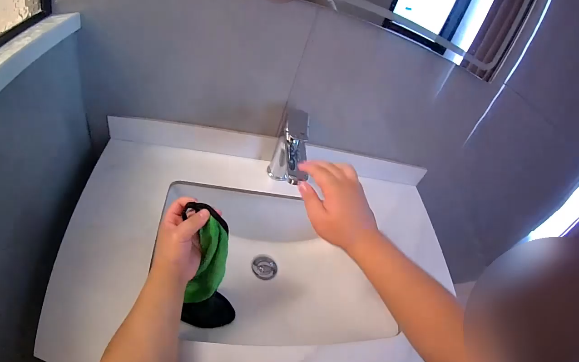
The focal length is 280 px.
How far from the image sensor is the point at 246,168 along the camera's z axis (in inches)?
23.76

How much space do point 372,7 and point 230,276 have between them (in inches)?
23.69

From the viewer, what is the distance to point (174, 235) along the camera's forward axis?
35.5 centimetres

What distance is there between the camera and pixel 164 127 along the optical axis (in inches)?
21.27

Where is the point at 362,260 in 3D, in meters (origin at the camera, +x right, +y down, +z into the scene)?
(0.092, 0.101, 0.337)

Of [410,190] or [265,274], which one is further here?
[410,190]

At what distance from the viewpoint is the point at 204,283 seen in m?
0.421

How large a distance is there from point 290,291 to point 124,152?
465 millimetres

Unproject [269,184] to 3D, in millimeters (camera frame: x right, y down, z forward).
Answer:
(-45, 9, 618)

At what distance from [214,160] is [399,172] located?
1.531ft

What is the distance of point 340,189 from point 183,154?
14.36 inches

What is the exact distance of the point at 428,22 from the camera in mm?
1883

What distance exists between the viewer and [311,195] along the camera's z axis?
373 millimetres

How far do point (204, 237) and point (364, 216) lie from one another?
0.234 meters

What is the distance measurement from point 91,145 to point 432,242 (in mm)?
790

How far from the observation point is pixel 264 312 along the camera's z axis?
476mm

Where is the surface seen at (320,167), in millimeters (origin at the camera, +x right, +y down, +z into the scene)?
(43, -18, 386)

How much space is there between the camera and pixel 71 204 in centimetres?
40.3

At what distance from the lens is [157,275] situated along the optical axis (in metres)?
0.327
